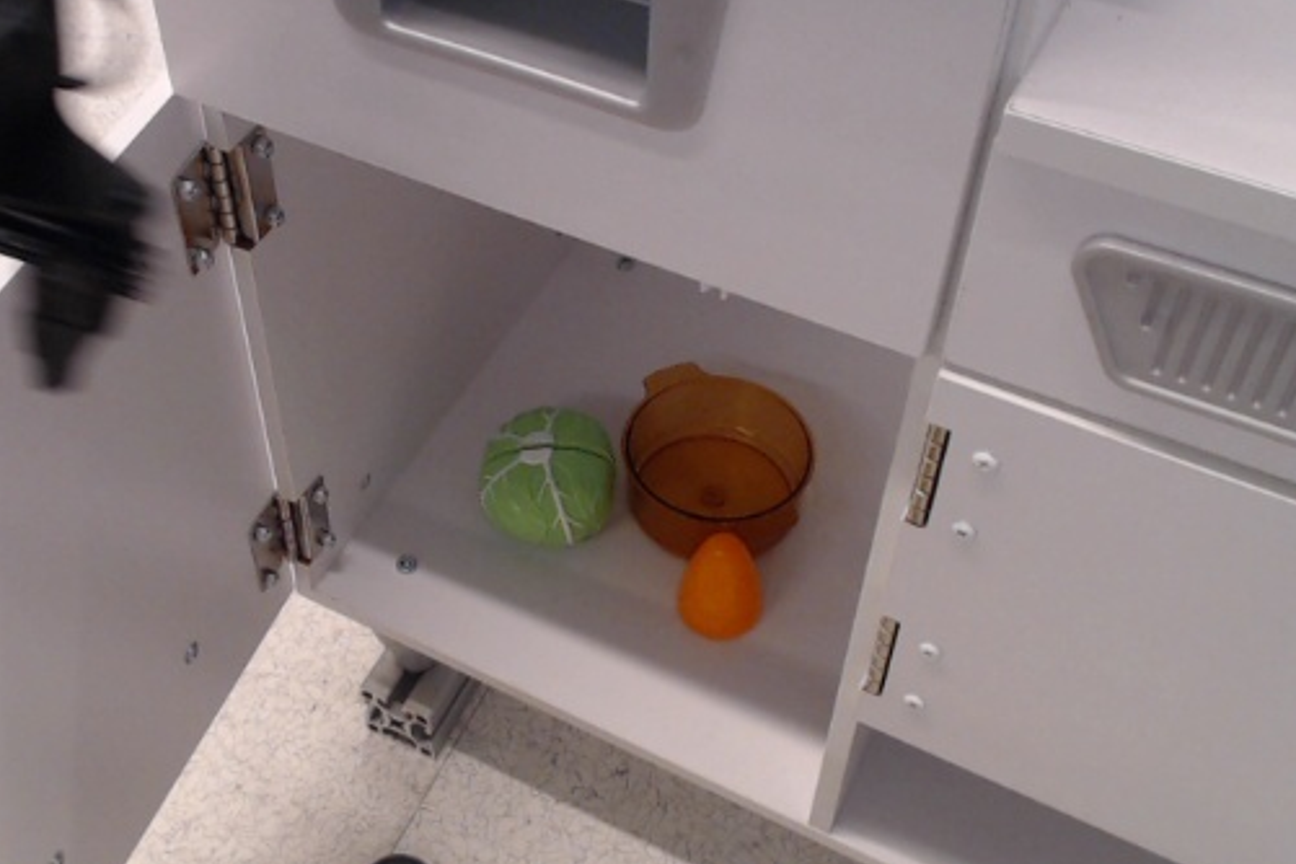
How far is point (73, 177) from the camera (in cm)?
36.8
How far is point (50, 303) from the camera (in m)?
0.382
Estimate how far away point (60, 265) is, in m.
0.371
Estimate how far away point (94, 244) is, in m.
0.375
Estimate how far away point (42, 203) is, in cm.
36.4
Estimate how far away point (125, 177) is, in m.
0.371
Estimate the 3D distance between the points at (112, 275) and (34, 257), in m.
0.019
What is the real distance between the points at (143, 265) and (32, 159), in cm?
3.6
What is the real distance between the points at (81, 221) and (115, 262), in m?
0.013
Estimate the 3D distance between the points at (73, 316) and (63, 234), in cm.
2.1
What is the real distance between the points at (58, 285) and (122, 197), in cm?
2.8
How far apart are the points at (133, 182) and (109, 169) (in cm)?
0.7
